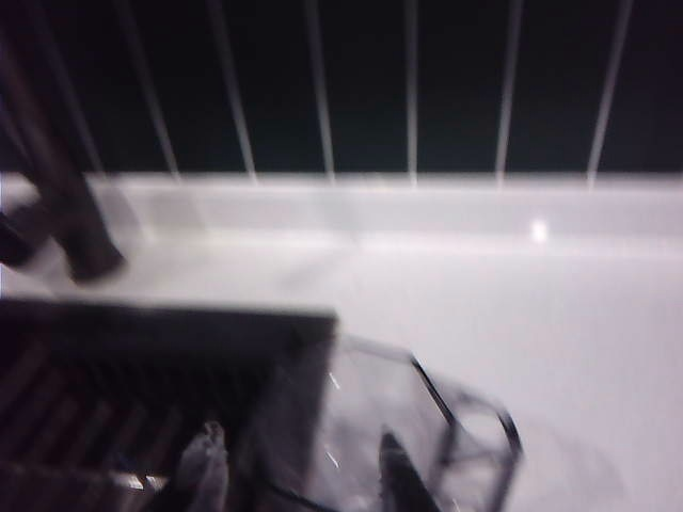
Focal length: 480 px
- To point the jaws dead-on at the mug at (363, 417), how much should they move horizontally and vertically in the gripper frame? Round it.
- Right: 1 in; down: 7 in.
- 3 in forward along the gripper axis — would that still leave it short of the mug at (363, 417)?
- Yes.
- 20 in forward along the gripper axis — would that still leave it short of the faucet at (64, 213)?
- No.
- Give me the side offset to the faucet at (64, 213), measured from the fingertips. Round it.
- Left: 9 in.
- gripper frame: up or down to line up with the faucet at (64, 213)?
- Down.
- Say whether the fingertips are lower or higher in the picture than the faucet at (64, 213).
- Lower.
